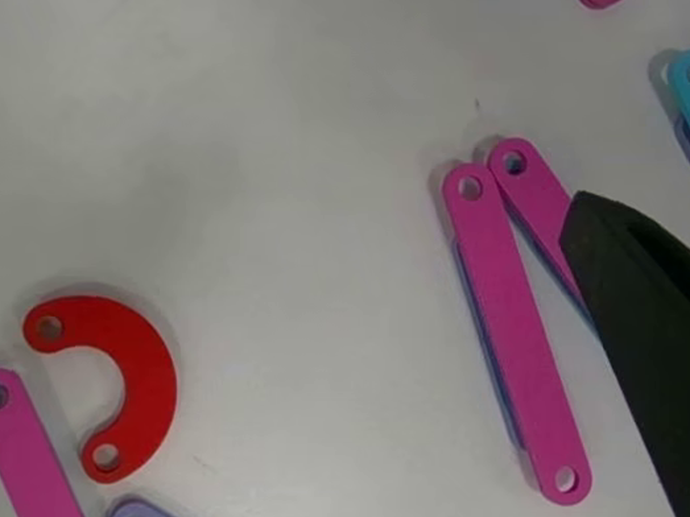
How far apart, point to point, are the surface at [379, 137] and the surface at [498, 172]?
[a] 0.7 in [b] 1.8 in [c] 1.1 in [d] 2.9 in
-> [b]
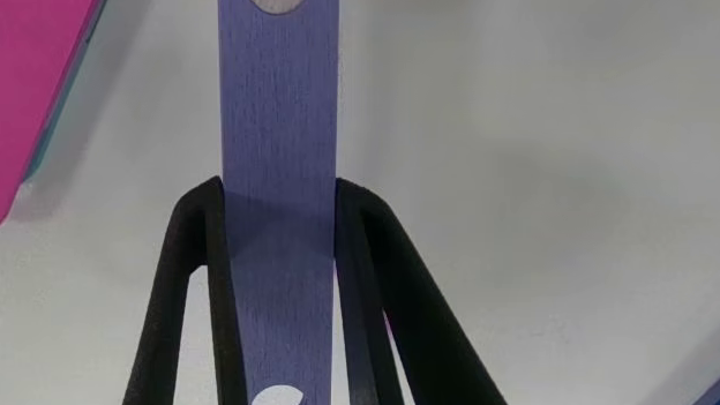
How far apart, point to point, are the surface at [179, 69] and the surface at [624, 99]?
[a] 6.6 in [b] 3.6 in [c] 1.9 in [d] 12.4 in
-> [b]
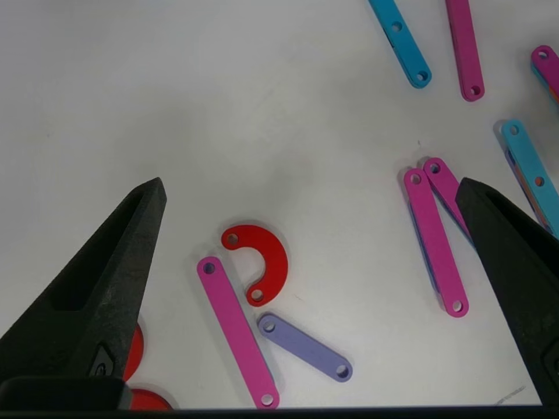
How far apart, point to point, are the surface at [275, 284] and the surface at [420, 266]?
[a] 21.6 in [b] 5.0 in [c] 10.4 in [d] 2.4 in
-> [b]
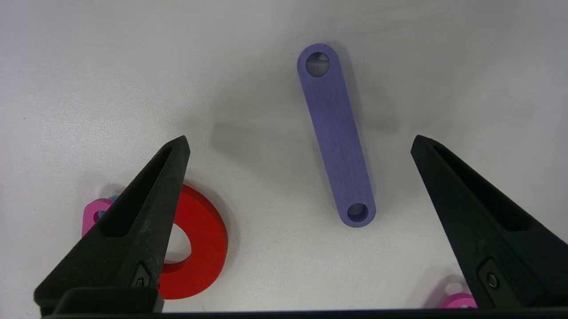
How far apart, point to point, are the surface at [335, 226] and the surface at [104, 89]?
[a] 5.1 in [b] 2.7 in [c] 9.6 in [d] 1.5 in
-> [a]
